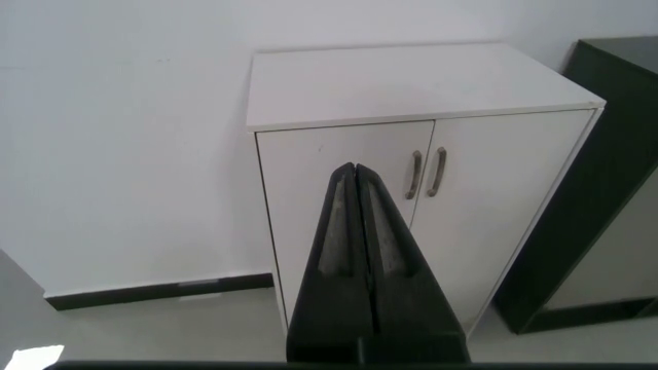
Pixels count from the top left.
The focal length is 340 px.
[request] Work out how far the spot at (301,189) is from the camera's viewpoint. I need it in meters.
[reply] 0.566 meters
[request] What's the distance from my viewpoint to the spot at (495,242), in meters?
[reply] 0.733 meters
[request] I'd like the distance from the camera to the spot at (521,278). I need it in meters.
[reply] 0.991 meters
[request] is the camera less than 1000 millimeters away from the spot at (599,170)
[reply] Yes
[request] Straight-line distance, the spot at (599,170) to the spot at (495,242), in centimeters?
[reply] 26.7 centimeters
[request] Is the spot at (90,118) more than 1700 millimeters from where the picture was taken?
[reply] No
